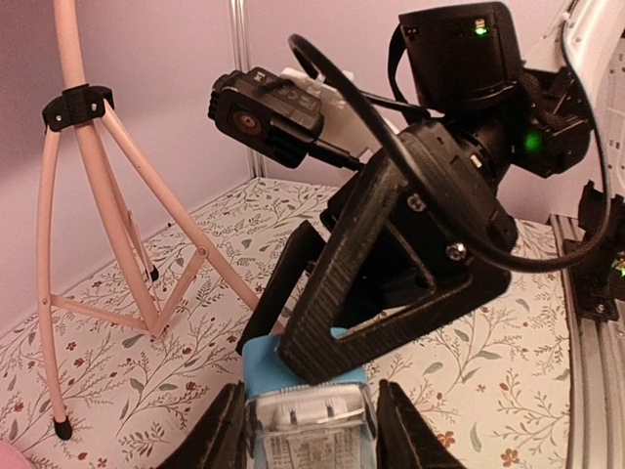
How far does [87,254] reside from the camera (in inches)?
20.35

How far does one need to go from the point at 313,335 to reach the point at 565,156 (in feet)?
0.653

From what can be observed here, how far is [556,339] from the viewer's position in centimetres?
30.5

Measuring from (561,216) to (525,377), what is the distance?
17.54 inches

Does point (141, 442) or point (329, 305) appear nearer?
point (329, 305)

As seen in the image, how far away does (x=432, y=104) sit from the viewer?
0.553 ft

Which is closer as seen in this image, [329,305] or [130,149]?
[329,305]

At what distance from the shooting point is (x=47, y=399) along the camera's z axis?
27.5cm

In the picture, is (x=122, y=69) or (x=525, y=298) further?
(x=122, y=69)

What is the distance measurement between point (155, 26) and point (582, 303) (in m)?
0.869

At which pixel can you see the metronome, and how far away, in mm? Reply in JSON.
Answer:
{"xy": [261, 363], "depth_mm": 95}

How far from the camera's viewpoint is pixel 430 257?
106 millimetres

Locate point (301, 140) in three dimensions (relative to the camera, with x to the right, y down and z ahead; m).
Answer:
(-0.004, -0.041, 0.148)

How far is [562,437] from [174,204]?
0.409 m

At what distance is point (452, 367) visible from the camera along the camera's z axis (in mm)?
305

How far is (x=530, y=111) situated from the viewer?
16.4 centimetres

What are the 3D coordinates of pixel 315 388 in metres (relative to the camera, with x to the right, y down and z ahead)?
(0.002, 0.045, 0.087)

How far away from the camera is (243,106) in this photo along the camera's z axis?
0.140 meters
